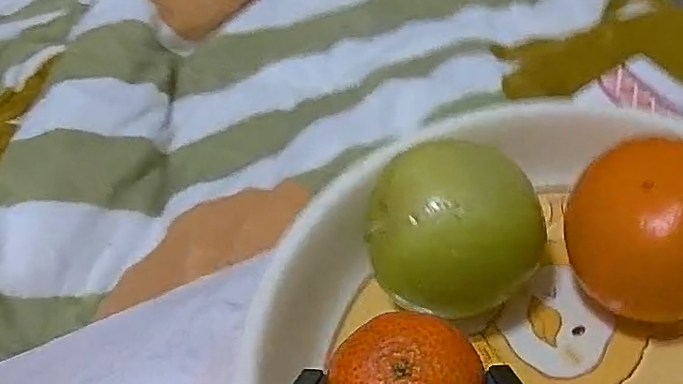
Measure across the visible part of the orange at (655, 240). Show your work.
Actual size ≈ 5.6 cm
Edge pixels: (655, 138), (655, 322)
Size in pixels = 322 - 138 = 184 px
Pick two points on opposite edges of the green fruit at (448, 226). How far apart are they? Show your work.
Actual size ≈ 5.3 cm
Edge pixels: (369, 203), (542, 253)
Size in pixels = √((542 - 369)² + (253 - 203)²) = 180 px
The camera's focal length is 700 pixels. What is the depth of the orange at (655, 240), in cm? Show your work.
Distance from the camera = focal length · actual size / size in pixels = 700 · 5.6 / 184 = 21.3 cm
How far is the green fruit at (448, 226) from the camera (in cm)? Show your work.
Distance from the camera = focal length · actual size / size in pixels = 700 · 5.3 / 180 = 20.6 cm
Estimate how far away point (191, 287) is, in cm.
27.3
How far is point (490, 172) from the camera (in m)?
0.202
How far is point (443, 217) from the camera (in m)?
0.197
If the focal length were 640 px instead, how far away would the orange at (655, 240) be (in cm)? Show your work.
Distance from the camera = focal length · actual size / size in pixels = 640 · 5.6 / 184 = 19.5 cm
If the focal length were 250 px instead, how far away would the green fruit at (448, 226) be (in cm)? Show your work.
Distance from the camera = focal length · actual size / size in pixels = 250 · 5.3 / 180 = 7.4 cm
